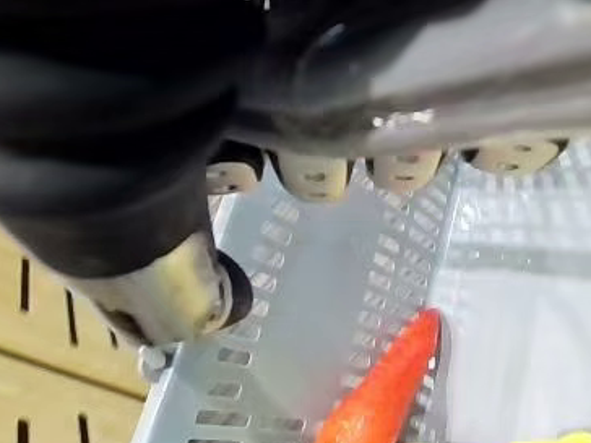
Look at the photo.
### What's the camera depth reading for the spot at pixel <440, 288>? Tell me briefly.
The camera sees the spot at pixel <440, 288> at a depth of 34.2cm.

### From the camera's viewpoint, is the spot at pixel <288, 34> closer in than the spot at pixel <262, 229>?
yes

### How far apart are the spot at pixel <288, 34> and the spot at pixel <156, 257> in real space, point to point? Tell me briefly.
distance from the spot at pixel <288, 34> to the spot at pixel <156, 257> is roughly 4.1cm

